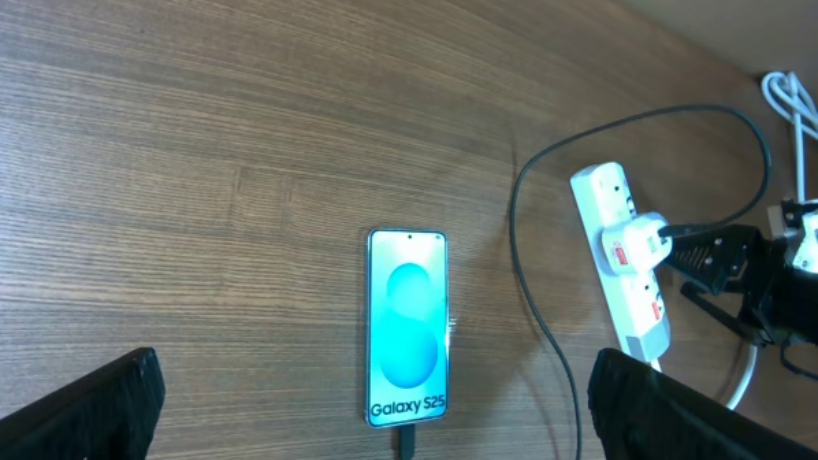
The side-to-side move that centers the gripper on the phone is 22 mm right.
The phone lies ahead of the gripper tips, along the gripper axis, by 196 mm.
